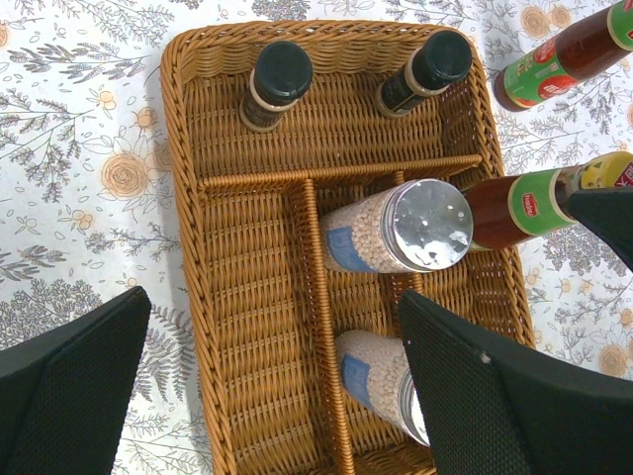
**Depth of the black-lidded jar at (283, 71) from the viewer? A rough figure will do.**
29 centimetres

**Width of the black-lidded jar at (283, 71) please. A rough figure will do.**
4 centimetres

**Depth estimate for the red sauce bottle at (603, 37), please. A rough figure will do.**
36 centimetres

